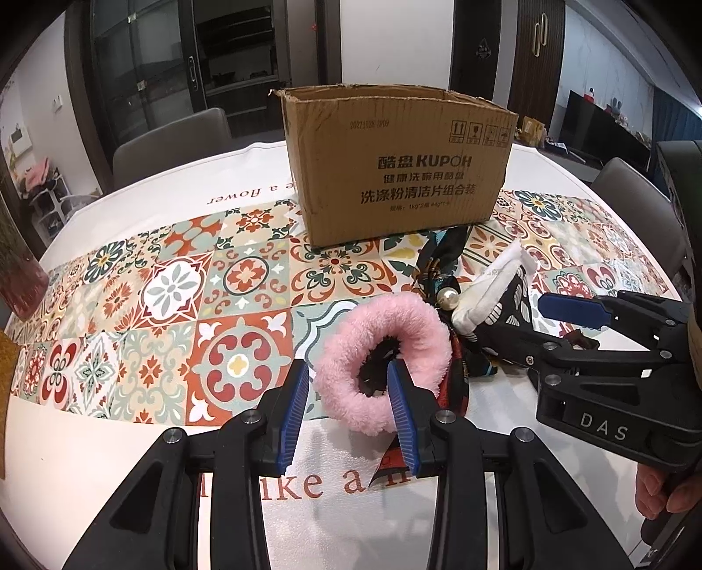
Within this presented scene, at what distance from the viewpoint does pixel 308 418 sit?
0.172 m

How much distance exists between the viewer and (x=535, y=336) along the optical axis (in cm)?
11.2

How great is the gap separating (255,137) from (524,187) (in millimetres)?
3137

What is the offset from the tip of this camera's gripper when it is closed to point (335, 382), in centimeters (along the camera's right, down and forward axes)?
(-0.6, 0.9, 0.4)

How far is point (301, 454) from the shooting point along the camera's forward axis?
0.509ft

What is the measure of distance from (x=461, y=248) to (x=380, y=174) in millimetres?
98

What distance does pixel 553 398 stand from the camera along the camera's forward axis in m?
0.072

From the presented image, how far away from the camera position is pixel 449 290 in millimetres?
188

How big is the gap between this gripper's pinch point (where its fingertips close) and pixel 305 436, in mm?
73

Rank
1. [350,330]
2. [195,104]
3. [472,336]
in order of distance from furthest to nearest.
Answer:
[195,104]
[472,336]
[350,330]

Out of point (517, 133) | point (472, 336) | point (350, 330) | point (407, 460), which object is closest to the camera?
point (407, 460)

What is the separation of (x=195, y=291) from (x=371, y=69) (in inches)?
54.45

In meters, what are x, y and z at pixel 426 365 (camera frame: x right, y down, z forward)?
(0.044, 0.037, 0.144)

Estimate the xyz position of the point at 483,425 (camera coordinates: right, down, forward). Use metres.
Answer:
(0.096, 0.090, 0.158)

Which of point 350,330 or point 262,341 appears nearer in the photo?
point 350,330

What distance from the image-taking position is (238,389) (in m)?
0.184

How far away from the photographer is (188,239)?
0.306 m

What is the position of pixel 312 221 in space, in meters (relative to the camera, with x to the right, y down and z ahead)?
(-0.034, -0.072, 0.245)

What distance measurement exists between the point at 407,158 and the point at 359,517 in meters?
0.282

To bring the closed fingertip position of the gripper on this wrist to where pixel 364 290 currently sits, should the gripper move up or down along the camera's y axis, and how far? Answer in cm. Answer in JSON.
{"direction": "up", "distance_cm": 4.2}

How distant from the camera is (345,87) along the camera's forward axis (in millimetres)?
261

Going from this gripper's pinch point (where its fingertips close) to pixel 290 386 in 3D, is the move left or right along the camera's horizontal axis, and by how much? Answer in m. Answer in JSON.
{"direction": "left", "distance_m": 0.022}

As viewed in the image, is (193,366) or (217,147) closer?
(193,366)

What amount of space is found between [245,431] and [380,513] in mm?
122

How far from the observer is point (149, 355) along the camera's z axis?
19.9cm

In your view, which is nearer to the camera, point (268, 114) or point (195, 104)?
point (195, 104)

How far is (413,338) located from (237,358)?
0.138 metres
